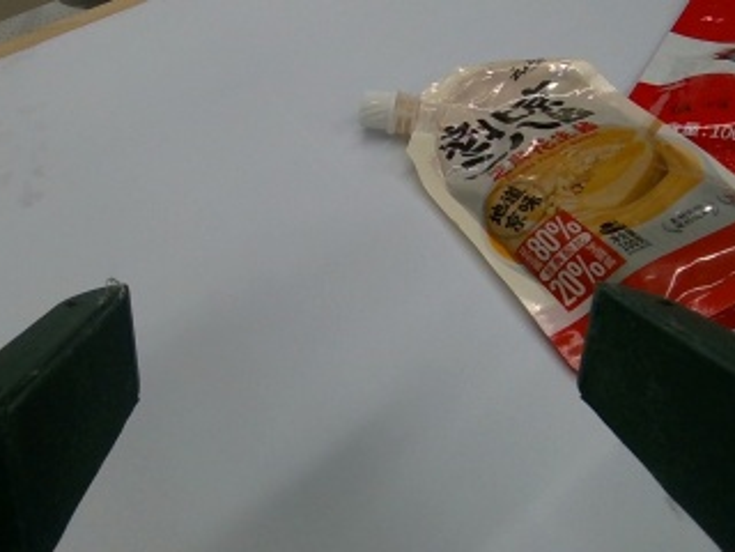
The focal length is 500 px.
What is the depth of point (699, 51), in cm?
25.1
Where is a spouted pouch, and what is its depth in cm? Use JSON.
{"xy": [554, 187], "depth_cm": 18.2}
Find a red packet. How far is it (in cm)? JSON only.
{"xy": [724, 139], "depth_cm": 18.9}
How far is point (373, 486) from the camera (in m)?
0.144
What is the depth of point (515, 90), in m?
0.229
